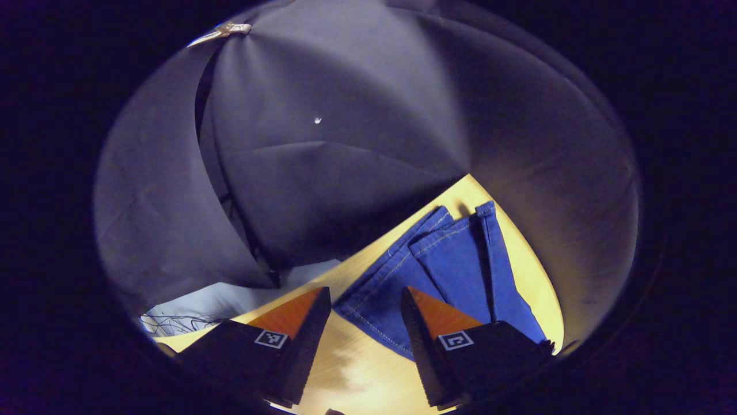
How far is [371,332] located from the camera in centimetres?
14.1

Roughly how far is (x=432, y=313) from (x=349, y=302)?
80 millimetres

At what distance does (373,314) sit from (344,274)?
5.3cm

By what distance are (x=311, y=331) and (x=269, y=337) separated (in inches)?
1.42

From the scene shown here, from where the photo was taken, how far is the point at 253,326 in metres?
0.068

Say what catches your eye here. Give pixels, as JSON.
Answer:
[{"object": "table", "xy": [356, 369]}, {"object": "cuffs", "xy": [458, 225]}, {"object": "jeans", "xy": [437, 271]}]

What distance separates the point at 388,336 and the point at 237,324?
13.8 cm

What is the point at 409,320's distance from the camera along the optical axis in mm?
110

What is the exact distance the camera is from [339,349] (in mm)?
144

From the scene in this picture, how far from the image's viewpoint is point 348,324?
152mm

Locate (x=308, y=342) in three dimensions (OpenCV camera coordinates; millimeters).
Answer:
(-36, 91, 80)

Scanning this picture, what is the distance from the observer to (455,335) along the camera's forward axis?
64 mm

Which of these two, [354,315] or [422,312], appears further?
[354,315]

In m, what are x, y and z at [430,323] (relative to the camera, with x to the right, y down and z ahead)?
(0.036, 0.074, 0.084)

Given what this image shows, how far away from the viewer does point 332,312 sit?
0.506ft

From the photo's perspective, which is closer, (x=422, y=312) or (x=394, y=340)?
(x=422, y=312)

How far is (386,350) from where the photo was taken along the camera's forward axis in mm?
149
